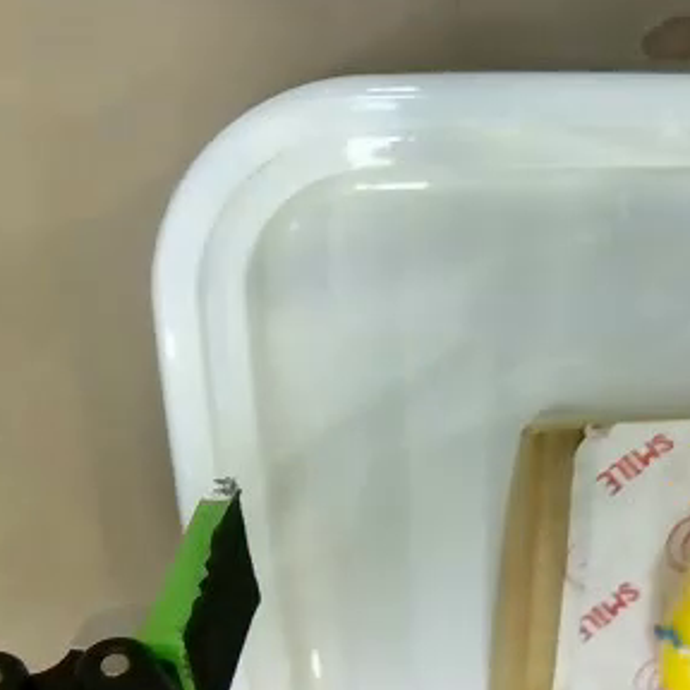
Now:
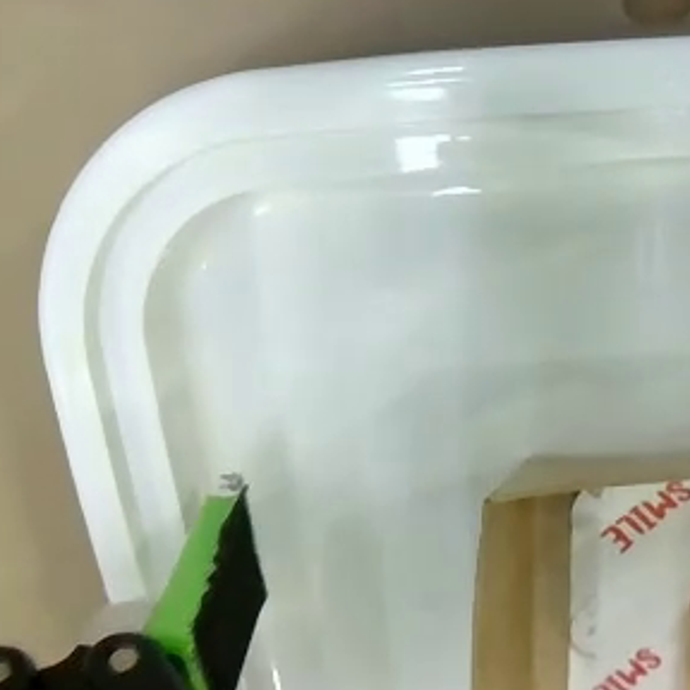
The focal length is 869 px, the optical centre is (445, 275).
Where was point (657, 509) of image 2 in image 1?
[643, 457]
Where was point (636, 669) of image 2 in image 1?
[618, 602]
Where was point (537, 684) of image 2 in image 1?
[538, 609]
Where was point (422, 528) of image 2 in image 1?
[451, 467]
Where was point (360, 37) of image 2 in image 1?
[430, 54]
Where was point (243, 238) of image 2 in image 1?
[323, 213]
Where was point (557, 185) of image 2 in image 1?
[582, 185]
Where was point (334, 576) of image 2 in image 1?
[370, 509]
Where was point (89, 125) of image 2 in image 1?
[187, 109]
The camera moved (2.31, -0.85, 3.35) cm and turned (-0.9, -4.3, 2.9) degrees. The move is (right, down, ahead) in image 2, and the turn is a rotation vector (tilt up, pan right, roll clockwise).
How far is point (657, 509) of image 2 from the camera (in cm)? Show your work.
In image 1: (643, 457)
Lens distortion: too large to triangulate
Depth ≈ 16.5 cm
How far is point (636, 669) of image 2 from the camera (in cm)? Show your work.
In image 1: (618, 602)
Lens distortion: too large to triangulate
Depth ≈ 17.6 cm
